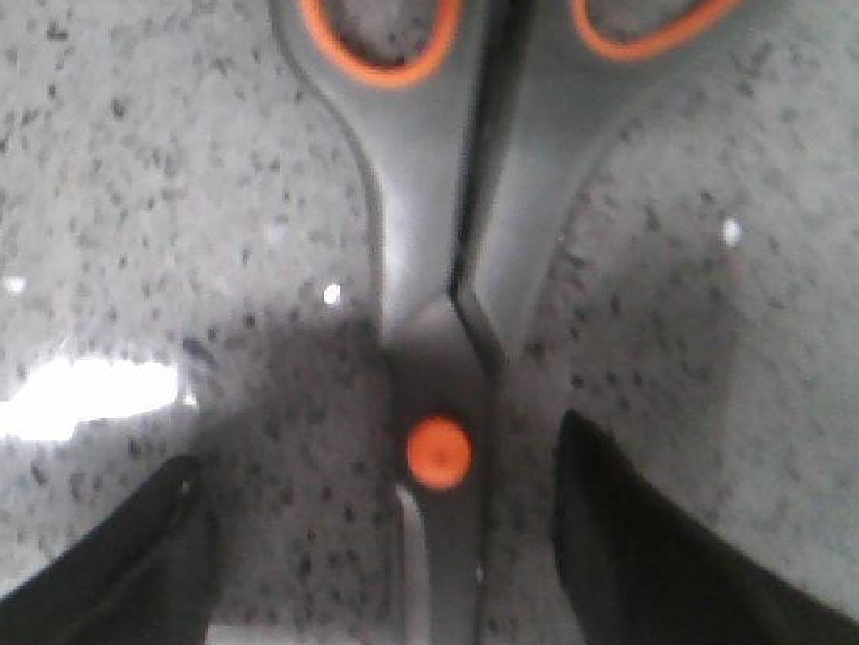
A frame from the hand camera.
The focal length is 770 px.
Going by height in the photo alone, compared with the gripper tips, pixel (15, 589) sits lower.
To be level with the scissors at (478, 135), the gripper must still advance 1.8 cm.
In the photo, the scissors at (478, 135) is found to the right of the gripper.
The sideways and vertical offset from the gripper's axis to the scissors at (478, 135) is 1.2 cm to the right and 5.3 cm up.
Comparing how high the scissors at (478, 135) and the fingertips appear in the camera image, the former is higher.
